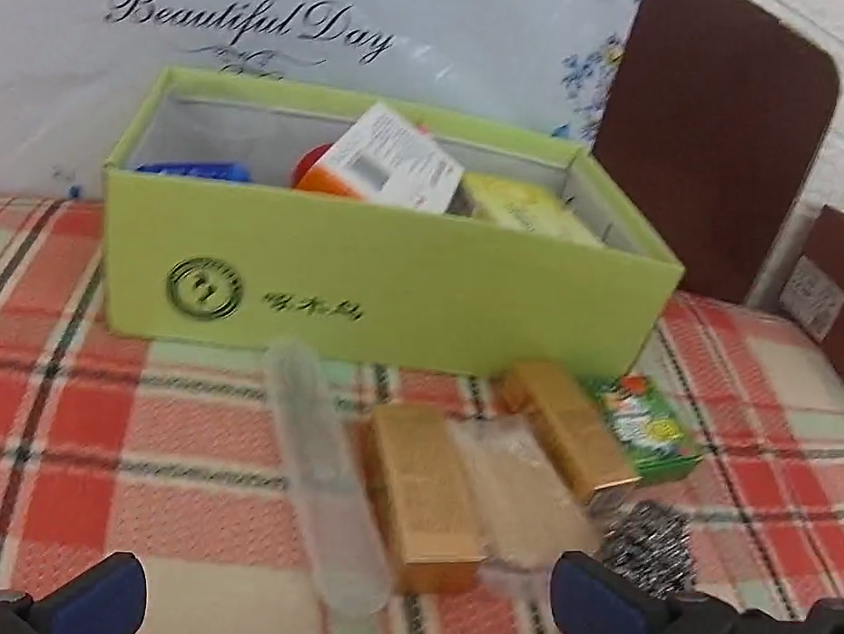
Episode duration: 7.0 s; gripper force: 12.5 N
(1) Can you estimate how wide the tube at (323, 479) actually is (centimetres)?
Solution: 3.0 cm.
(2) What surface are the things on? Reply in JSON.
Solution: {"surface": "plaid cloth", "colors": ["red", "cream", "black"]}
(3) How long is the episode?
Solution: 7.0 s
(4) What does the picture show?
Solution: An open light green box holding several small packages sits on a plaid cloth, with more small boxes, a translucent tube-like item and a crinkly silvery item in front of it.
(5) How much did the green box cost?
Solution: Can't tell from the photo.
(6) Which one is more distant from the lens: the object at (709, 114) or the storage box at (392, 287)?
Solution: The object at (709, 114).
